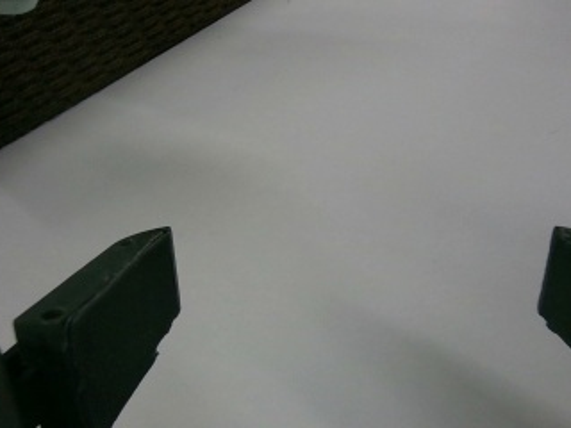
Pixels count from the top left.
Pixel (373, 36) is it farther from camera than pixel (25, 295)?
A) Yes
B) No
Answer: A
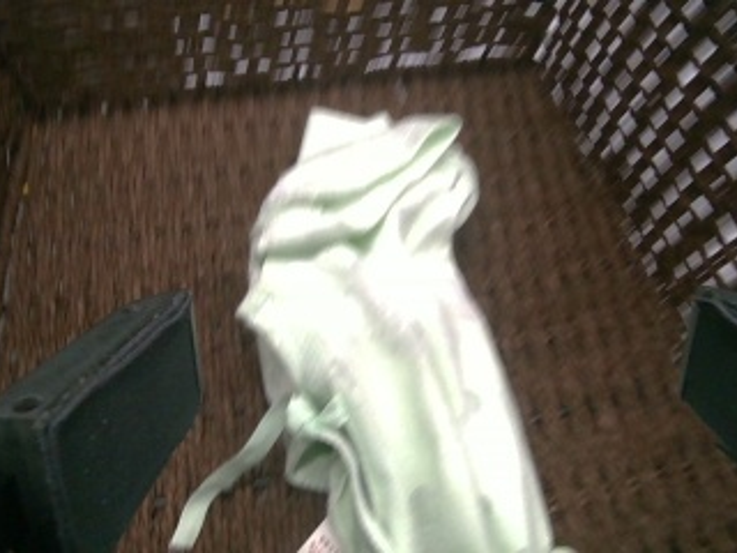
Pixel (735, 114) is it farther from camera than pixel (180, 367)?
A) Yes
B) No
Answer: A
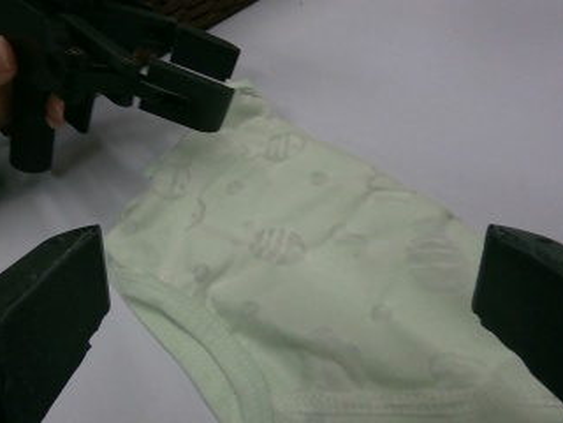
Pixel (71, 289) is it farther from camera than pixel (238, 404)?
A) Yes
B) No
Answer: B
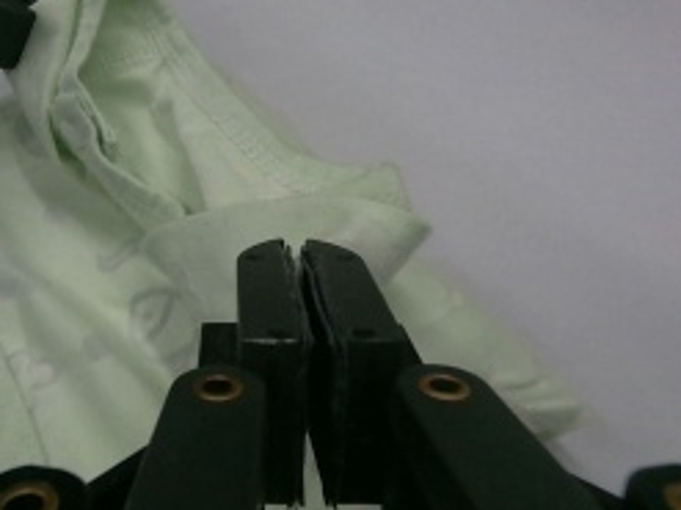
Pixel (459, 130) is it farther from camera than pixel (147, 9)?
A) Yes
B) No
Answer: A
